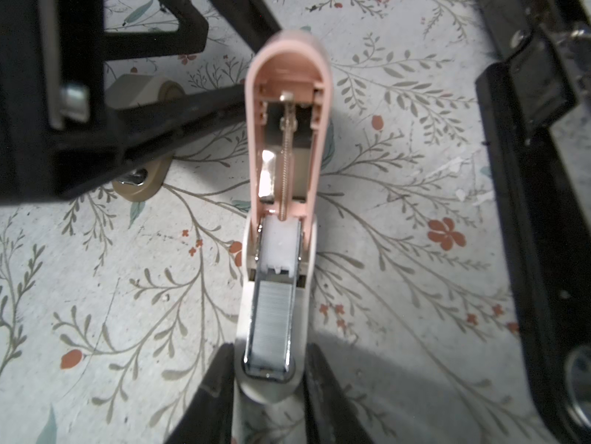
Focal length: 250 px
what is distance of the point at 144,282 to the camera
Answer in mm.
116
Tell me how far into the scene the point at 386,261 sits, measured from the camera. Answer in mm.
112
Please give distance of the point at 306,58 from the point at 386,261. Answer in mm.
81
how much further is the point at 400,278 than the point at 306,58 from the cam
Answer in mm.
44
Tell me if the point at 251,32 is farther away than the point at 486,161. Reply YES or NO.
NO.
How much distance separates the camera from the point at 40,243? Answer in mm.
127
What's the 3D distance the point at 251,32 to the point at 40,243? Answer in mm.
158
